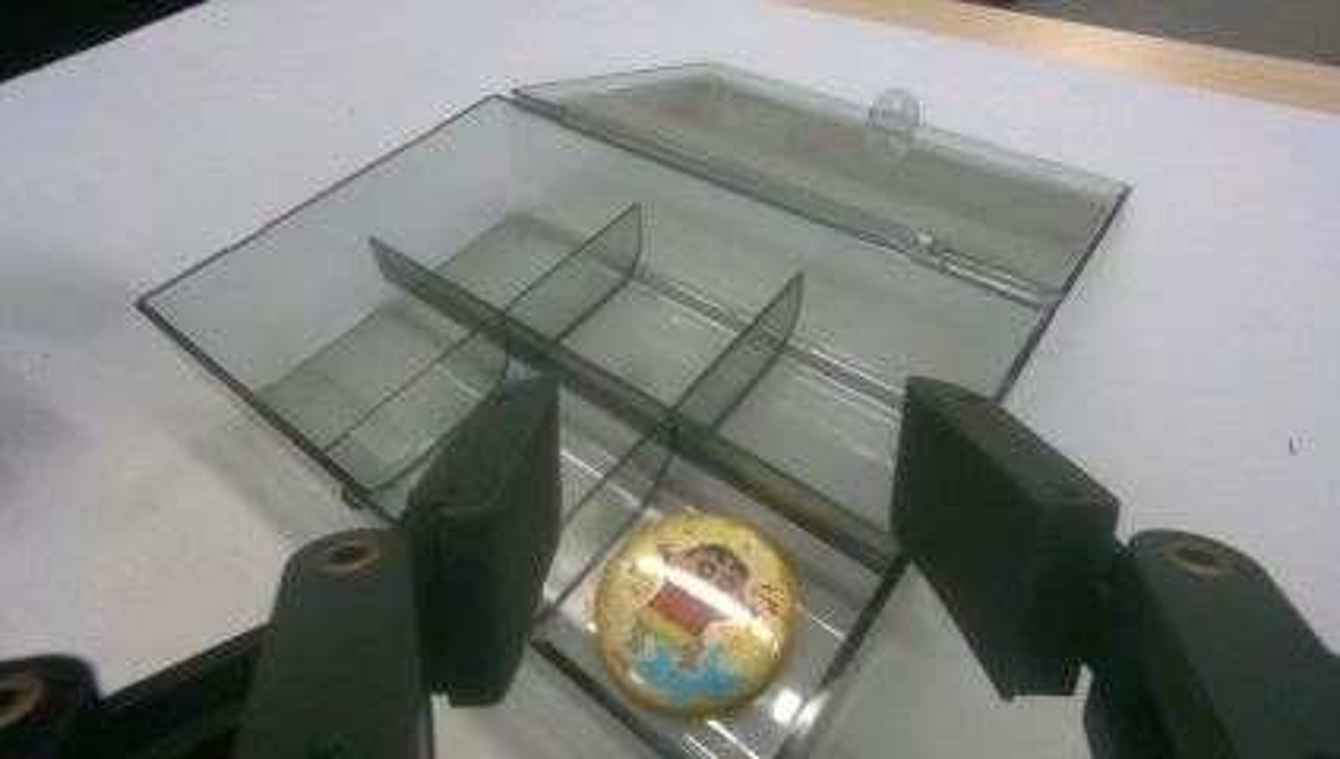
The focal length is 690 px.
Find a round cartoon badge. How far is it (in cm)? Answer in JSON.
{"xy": [696, 596], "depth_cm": 14.8}
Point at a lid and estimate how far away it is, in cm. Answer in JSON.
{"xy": [984, 210], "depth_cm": 24.6}
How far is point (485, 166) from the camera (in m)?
0.235
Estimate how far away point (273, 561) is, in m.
0.170
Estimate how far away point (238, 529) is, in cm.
17.7
